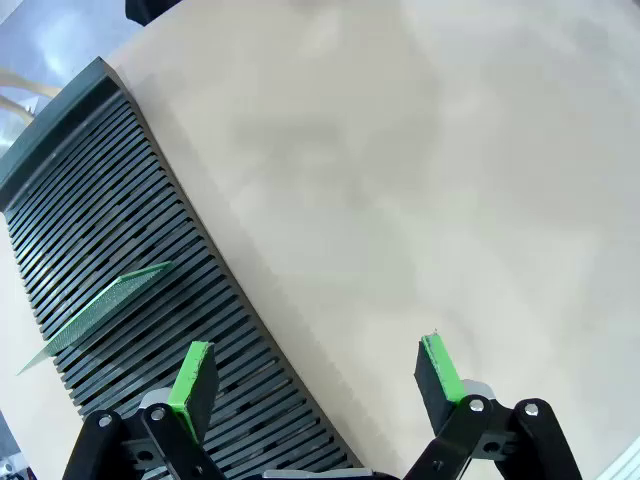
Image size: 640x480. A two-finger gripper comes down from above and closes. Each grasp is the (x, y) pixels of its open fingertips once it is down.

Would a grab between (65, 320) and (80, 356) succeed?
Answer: Yes

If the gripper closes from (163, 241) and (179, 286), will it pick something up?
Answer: No

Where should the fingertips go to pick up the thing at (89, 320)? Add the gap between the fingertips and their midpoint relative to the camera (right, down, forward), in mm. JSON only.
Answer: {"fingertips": [[86, 298], [114, 331]], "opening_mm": 35, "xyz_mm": [-156, 49, 222]}

